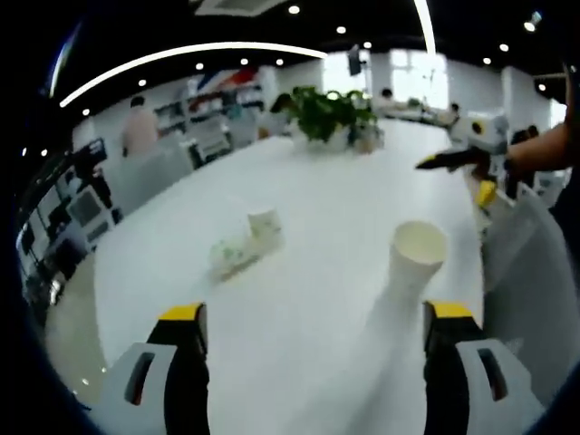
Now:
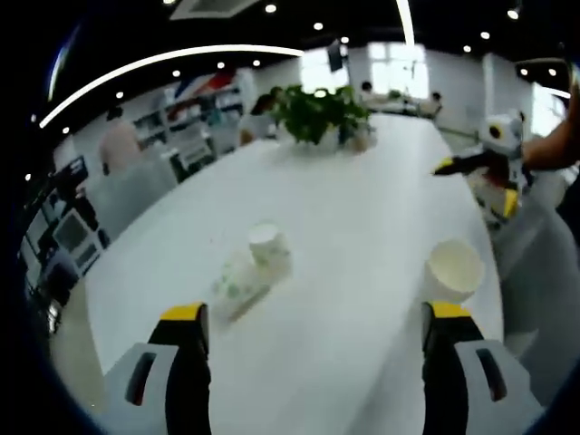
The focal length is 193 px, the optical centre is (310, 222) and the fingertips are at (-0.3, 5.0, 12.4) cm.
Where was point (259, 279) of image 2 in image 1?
[251, 247]
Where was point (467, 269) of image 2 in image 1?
[432, 244]
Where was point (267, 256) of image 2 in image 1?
[260, 228]
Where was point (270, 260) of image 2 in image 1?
[262, 232]
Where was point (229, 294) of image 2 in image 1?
[224, 256]
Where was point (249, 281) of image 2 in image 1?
[243, 247]
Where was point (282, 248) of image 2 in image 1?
[275, 225]
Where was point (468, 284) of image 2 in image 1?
[433, 256]
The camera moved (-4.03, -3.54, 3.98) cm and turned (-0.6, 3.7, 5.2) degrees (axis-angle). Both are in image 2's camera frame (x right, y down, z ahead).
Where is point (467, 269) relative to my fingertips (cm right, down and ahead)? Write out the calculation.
In image 1: (432, 244)
Lens distortion: too large to triangulate
Estimated depth: about 14.5 cm
Right of the camera: about 16.1 cm
Down from the camera: about 4.8 cm
From the fingertips = (right, down, depth) - fingertips = (16.1, 4.8, 14.5) - (-0.3, 5.0, 12.4) = (16.4, -0.2, 2.1) cm
Between the fingers? no
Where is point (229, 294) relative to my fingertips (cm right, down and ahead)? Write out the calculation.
In image 1: (224, 256)
Lens distortion: too large to triangulate
Estimated depth: about 23.7 cm
Right of the camera: about -11.1 cm
Down from the camera: about 10.0 cm
From the fingertips = (right, down, depth) - fingertips = (-11.1, 10.0, 23.7) - (-0.3, 5.0, 12.4) = (-10.8, 5.0, 11.3) cm
Between the fingers? no
